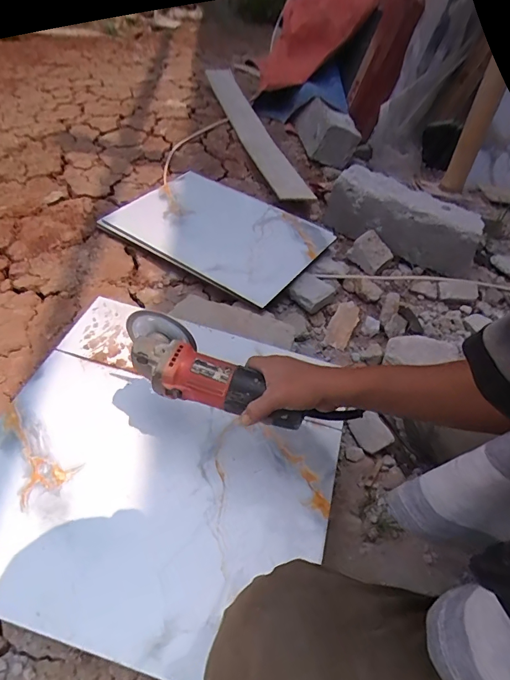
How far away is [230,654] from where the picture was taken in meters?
0.261

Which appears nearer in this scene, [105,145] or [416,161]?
[105,145]

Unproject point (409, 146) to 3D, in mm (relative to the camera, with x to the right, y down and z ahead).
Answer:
(609, -764, 1661)

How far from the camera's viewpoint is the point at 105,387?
674 mm

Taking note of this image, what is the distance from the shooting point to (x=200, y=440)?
0.643m

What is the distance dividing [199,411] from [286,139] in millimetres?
1499

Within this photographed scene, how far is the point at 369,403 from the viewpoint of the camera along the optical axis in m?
0.494

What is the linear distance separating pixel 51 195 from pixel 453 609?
1228mm

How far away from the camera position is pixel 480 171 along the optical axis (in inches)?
65.40

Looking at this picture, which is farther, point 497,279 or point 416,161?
point 416,161

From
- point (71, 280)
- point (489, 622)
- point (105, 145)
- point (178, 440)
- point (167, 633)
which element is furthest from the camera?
point (105, 145)

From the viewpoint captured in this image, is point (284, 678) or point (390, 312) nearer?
point (284, 678)

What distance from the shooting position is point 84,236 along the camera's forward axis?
1.056 metres

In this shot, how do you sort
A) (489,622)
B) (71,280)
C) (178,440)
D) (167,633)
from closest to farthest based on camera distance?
(489,622) < (167,633) < (178,440) < (71,280)

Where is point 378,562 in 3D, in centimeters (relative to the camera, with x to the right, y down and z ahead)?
(19.6, 35.5, 67.1)

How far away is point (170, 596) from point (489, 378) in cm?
45.8

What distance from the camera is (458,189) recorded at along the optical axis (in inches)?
55.68

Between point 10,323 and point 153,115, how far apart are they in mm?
1313

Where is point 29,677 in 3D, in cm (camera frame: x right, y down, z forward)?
(-27.7, 41.5, 51.7)

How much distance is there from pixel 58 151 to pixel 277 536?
127.5 centimetres

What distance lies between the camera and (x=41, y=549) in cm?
51.0

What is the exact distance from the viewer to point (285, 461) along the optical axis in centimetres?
64.2

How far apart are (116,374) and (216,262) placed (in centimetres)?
41.9
